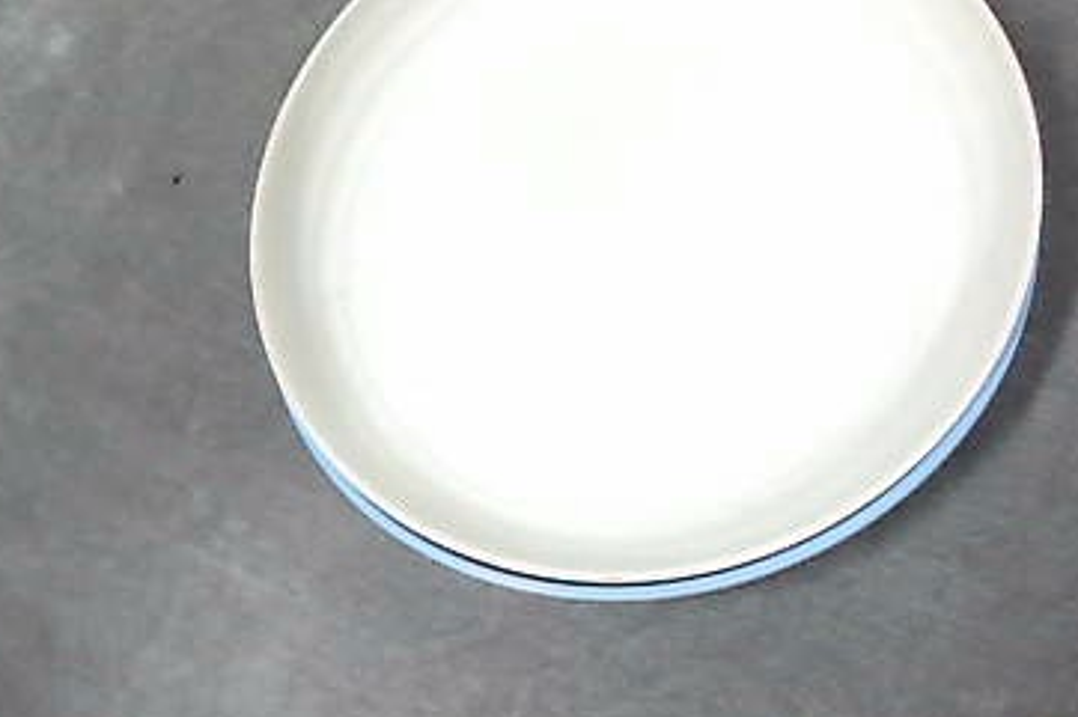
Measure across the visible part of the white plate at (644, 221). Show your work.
Physical size ≈ 20.8 cm
Opposite edges: (254, 220), (1037, 220)
Size in the image = 1037 - 254 = 783 px
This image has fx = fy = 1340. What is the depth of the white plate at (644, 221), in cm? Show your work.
Depth = focal length × physical size / size in the image = 1340 × 20.8 / 783 = 35.6 cm
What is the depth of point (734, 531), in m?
0.336
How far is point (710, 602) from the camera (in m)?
0.342
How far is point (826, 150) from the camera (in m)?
0.370
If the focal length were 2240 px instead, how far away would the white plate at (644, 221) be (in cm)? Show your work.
Depth = focal length × physical size / size in the image = 2240 × 20.8 / 783 = 59.5 cm
